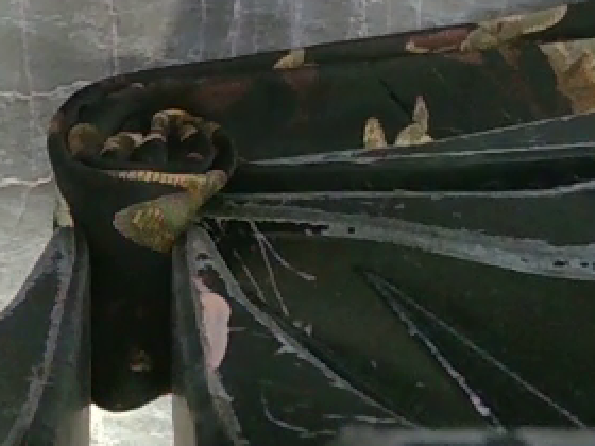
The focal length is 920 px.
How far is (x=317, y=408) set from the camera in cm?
8.2

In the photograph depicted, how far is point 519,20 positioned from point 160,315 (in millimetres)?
111

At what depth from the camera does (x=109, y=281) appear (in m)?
0.133

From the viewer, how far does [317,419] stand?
79 millimetres

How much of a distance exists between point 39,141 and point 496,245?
0.327 ft

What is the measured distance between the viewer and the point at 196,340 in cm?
9.8

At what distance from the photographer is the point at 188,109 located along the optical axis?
166 millimetres

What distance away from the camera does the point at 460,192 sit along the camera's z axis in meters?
0.151

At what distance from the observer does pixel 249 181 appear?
165 millimetres

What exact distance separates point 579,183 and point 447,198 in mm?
19

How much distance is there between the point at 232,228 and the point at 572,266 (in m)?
0.059

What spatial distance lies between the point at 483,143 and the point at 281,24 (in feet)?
0.187

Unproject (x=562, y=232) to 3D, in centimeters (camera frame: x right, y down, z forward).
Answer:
(3.2, 0.1, 12.0)

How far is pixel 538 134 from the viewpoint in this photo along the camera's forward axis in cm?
15.1

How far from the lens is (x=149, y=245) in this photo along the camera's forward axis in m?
0.133

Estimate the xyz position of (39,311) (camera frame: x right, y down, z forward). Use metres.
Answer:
(-0.030, 0.010, 0.104)

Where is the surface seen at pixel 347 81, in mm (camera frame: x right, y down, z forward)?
(9, -28, 180)

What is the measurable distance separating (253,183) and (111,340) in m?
0.042
